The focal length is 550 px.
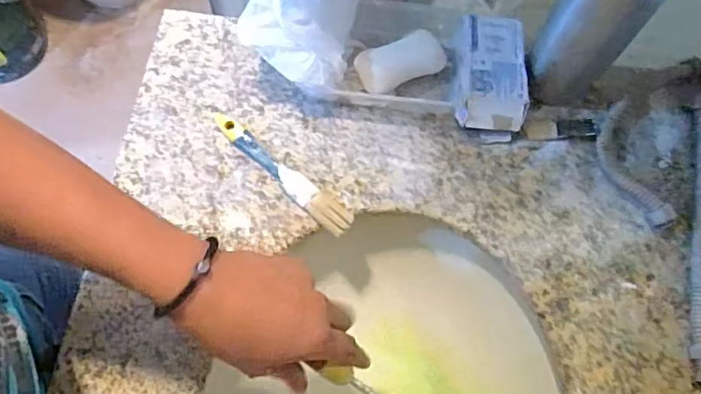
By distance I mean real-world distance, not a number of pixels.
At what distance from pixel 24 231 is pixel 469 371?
45.3cm

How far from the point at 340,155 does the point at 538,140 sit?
202mm

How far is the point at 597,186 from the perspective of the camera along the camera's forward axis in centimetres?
54.5

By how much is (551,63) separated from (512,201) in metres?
0.137

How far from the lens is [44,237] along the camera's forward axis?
0.331m

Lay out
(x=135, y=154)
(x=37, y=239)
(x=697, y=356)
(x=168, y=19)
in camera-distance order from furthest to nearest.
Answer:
(x=168, y=19) → (x=135, y=154) → (x=697, y=356) → (x=37, y=239)

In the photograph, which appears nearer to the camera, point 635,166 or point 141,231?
point 141,231

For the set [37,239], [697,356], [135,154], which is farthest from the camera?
[135,154]

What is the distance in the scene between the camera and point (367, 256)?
23.40 inches

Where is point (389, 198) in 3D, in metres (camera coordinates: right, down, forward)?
(0.038, 0.001, 0.538)

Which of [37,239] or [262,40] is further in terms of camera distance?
[262,40]

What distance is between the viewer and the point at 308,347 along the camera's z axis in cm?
38.0

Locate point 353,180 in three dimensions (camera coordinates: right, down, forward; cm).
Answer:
(0.3, -1.7, 54.0)

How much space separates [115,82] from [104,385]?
1352 mm

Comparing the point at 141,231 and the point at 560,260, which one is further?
the point at 560,260

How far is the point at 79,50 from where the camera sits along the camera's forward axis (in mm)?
1627

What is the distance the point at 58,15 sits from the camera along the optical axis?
1617mm

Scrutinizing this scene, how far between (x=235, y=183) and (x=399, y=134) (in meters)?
0.171

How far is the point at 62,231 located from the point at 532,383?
0.472 meters

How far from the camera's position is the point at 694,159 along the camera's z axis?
555mm

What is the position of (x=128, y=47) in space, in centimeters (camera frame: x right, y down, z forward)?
(-65.9, -44.4, 164.5)

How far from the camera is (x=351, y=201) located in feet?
1.747

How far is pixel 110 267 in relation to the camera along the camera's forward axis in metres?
0.342
